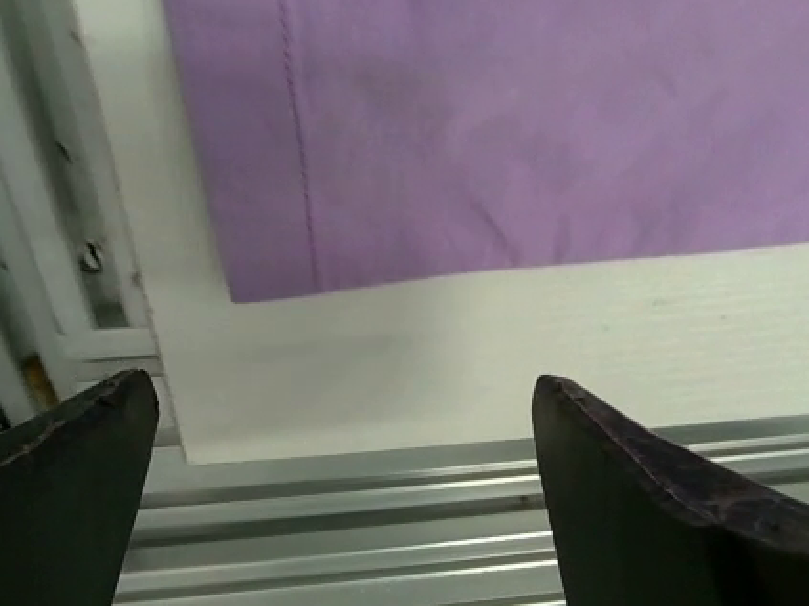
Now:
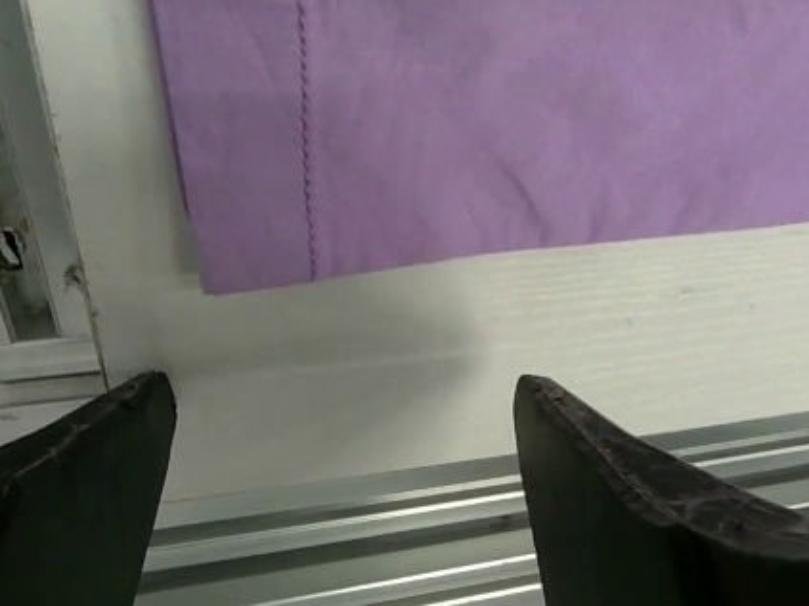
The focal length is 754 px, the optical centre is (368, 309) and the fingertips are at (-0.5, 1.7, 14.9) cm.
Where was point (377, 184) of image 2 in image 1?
[366, 219]
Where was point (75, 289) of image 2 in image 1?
[137, 291]
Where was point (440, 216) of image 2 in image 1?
[423, 243]
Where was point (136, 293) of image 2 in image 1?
[181, 297]
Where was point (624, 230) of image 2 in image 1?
[586, 253]
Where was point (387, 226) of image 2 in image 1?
[377, 251]
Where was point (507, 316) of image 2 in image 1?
[492, 322]
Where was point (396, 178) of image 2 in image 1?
[382, 214]
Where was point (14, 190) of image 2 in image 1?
[94, 211]
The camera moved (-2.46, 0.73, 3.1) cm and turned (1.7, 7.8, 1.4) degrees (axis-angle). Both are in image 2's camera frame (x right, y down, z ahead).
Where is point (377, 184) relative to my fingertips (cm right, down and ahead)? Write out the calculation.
In image 1: (366, 219)
Lens distortion: small
Corrected for the turn = (366, 219) rotated by (-1.7, -7.8, -1.4) degrees = (261, 242)
Disparity in x = 261 − 377 = -116 px
Pixels from centre = 261 − 368 = -107 px
Depth = (focal length × move right − pixels from centre × move ahead) ÷ disparity = (754 × (-2.46) − (-107) × 3.1) ÷ (-116) = (-1854.84 − (-331.7)) ÷ (-116) = -1523.14 ÷ (-116) = 13.1 cm
Right of the camera = (x − centre x) × depth ÷ focal length = (377 − 368) × 13.1 ÷ 754 = 0.2 cm
Down from the camera = (y − centre y) × depth ÷ focal length = (184 − 309) × 13.1 ÷ 754 = -2.2 cm
From the fingertips = (right, down, depth) − fingertips = (0.2, -2.2, 13.1) − (-0.5, 1.7, 14.9) = (0.7, -3.9, -1.8) cm
If I closed now, would that point be between the fingertips? no
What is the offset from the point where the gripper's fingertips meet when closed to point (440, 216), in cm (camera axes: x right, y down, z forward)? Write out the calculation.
In image 1: (423, 243)
Lens distortion: small
Corrected for the turn = (423, 243) rotated by (-1.7, -7.8, -1.4) degrees = (319, 265)
Disparity in x = 319 − 440 = -121 px
Pixels from centre = 319 − 368 = -49 px
Depth = (focal length × move right − pixels from centre × move ahead) ÷ disparity = (754 × (-2.46) − (-49) × 3.1) ÷ (-121) = (-1854.84 − (-151.9)) ÷ (-121) = -1702.94 ÷ (-121) = 14.1 cm
Right of the camera = (x − centre x) × depth ÷ focal length = (440 − 368) × 14.1 ÷ 754 = 1.3 cm
Down from the camera = (y − centre y) × depth ÷ focal length = (216 − 309) × 14.1 ÷ 754 = -1.7 cm
From the fingertips = (right, down, depth) − fingertips = (1.3, -1.7, 14.1) − (-0.5, 1.7, 14.9) = (1.8, -3.4, -0.8) cm
If I closed now, would that point be between the fingertips? no
